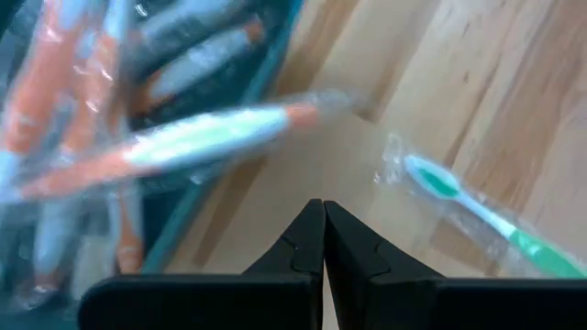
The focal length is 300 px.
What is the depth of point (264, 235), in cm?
15.3
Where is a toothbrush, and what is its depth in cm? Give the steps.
Location: (206, 58)
Endpoints: (189, 50), (205, 76)
Size in the image = sqrt((205 - 189)**2 + (76 - 50)**2) = 31 px
Actual size ~ 1.4 cm
Distance from the camera = focal length * actual size / size in the image = 300 * 1.4 / 31 = 13.5 cm
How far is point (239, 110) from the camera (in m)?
0.104
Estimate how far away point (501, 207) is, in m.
0.156
